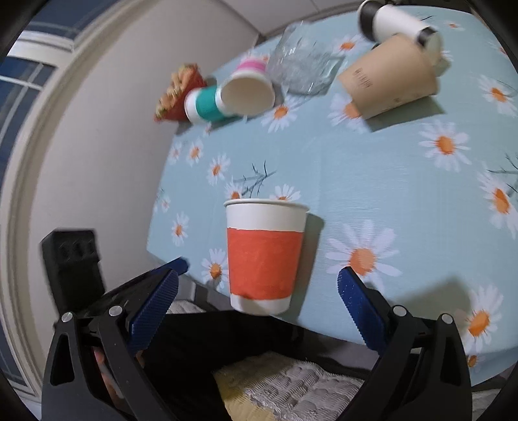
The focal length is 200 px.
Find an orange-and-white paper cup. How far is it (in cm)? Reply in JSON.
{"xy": [265, 231], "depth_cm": 14.6}
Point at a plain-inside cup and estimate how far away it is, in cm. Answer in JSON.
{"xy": [394, 75], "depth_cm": 10.1}
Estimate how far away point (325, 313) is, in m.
0.155
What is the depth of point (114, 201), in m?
0.585
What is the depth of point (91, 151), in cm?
49.6
